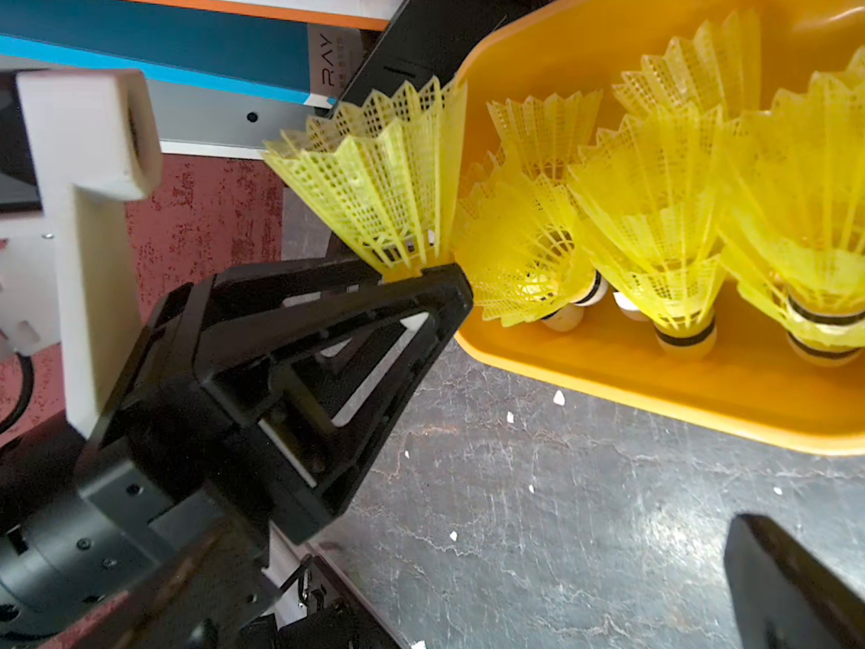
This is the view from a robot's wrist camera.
how far ahead of the gripper tips is the shuttlecock at <368, 166> along its axis
(Unit: cm) Roughly is fine. Answer: It's 9 cm.
What planar nudge makes the fingers point straight at the shuttlecock at <368, 166> (cm)? Roughly is fine. Answer: 4 cm left and 4 cm up, roughly.
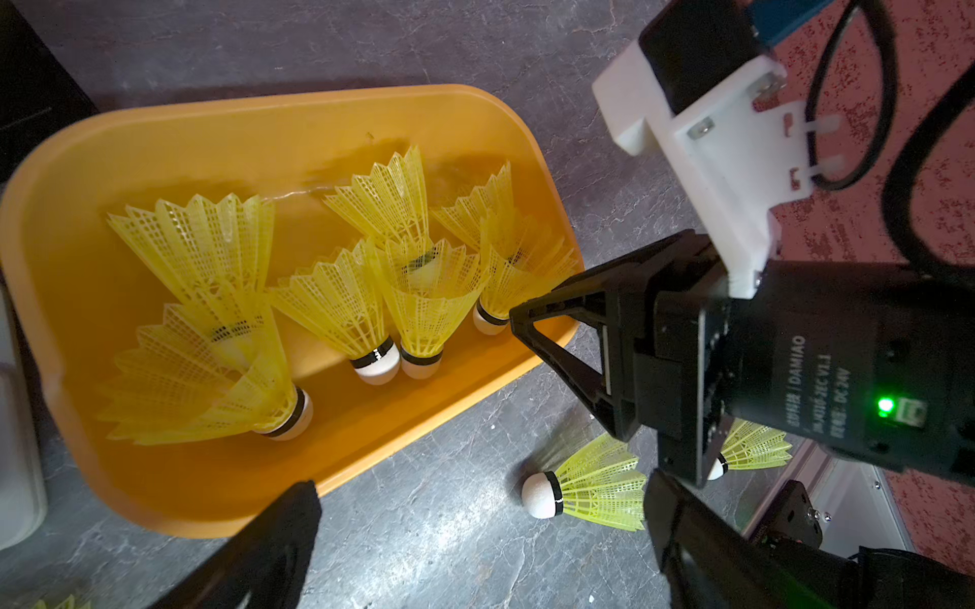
how far ahead of the gripper tips is the yellow shuttlecock at <431, 282> along its axis
(Unit: cm) Roughly is fine. Answer: It's 14 cm.
